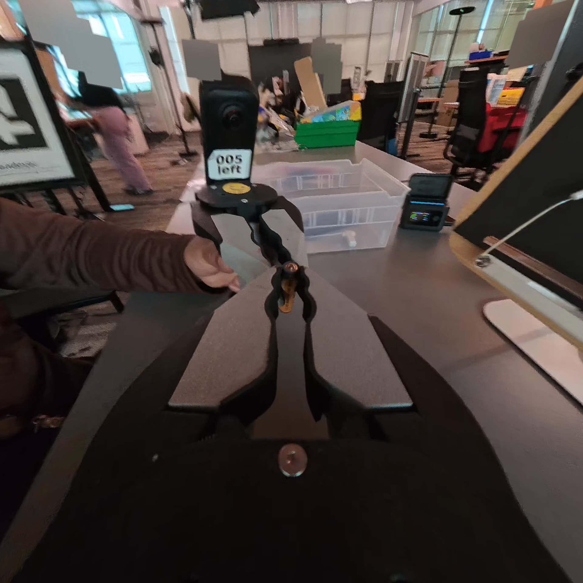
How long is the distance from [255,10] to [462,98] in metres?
1.88

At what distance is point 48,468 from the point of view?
0.19 metres

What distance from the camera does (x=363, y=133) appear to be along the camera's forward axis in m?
2.03

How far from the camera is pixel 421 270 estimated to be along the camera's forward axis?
1.239 feet

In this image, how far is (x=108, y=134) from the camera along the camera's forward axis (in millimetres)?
2570

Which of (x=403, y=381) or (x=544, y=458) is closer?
(x=403, y=381)

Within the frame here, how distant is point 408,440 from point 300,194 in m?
0.55

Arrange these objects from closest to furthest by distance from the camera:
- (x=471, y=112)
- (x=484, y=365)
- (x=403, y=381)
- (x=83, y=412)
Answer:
1. (x=403, y=381)
2. (x=83, y=412)
3. (x=484, y=365)
4. (x=471, y=112)

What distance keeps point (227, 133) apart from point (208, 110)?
0.073ft

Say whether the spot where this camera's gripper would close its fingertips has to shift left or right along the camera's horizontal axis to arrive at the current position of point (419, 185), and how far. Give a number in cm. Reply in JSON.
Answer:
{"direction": "right", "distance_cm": 24.9}

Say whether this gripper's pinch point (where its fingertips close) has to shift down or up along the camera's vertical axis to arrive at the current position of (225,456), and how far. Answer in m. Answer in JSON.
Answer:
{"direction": "down", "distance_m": 0.048}

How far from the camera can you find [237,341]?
0.08 metres

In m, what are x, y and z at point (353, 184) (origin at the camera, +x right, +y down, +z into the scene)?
(0.137, -0.237, 0.539)

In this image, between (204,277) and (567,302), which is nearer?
(567,302)

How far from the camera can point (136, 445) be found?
0.182 ft

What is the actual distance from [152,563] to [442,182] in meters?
0.58

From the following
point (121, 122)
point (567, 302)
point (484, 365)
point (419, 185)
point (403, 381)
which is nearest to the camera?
point (403, 381)

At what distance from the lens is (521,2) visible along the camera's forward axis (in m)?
4.50

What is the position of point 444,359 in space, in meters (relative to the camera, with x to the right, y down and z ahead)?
(0.160, 0.071, 0.255)

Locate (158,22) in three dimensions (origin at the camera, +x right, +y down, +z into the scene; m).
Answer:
(-2.143, -4.342, 3.945)

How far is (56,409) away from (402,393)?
41.8cm

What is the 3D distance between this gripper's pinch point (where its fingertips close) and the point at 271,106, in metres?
5.44

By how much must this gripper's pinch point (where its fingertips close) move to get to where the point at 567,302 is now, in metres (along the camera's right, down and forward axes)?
(0.207, 0.022, 0.030)

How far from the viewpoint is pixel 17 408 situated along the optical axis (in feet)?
0.90

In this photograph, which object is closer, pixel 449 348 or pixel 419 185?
pixel 449 348

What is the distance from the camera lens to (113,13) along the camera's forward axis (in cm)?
444.4

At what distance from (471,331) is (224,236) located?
290 millimetres
